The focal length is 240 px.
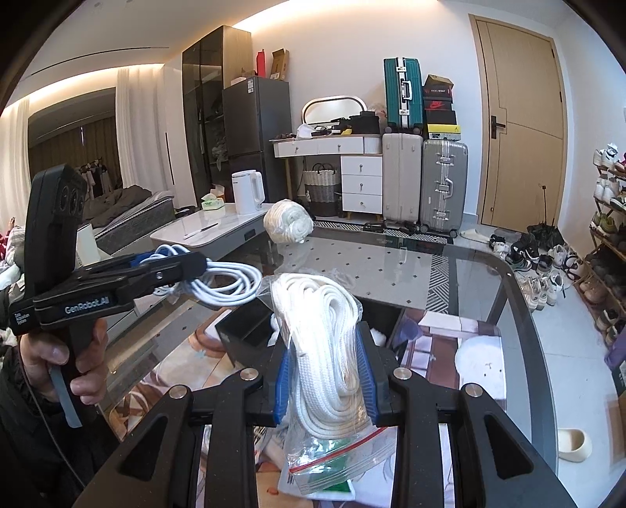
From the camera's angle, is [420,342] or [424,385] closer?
[424,385]

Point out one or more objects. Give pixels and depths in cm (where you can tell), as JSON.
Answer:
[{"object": "cable", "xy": [223, 285]}, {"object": "box", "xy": [247, 332], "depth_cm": 28.7}]

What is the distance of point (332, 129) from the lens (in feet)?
5.852

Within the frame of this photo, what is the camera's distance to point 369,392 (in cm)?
7.7

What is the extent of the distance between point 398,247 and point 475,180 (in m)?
1.885

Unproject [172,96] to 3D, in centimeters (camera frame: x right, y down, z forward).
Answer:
(-206.2, -236.5, 209.8)

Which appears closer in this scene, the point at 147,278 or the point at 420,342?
the point at 147,278

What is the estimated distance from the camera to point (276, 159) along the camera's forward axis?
7.143ft

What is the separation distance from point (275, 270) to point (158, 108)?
3778 mm

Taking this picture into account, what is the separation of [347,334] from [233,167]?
2.593 meters

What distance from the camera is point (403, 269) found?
0.484 meters

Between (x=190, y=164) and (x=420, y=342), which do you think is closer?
(x=420, y=342)

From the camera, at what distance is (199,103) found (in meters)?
2.079

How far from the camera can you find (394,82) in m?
1.324

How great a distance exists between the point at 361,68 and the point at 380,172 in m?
1.158

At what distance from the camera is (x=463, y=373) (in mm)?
244

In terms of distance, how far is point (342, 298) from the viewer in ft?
0.428

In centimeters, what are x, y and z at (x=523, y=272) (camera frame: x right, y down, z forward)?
(128.8, 1.3, 116.0)
